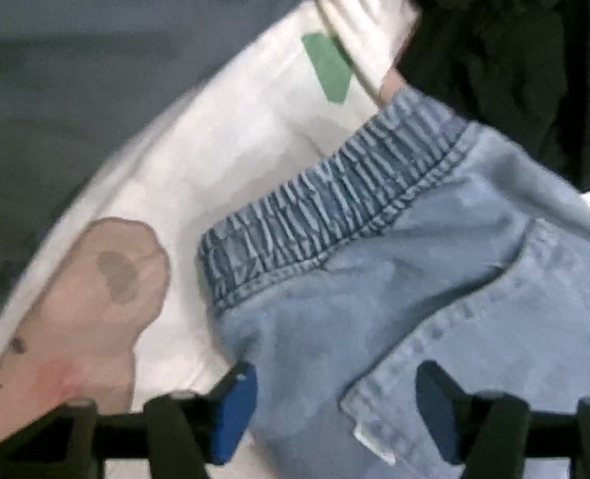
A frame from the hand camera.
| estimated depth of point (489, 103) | 12.0 inches |
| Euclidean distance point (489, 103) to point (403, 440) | 9.1 inches |
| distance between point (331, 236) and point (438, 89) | 6.0 inches |
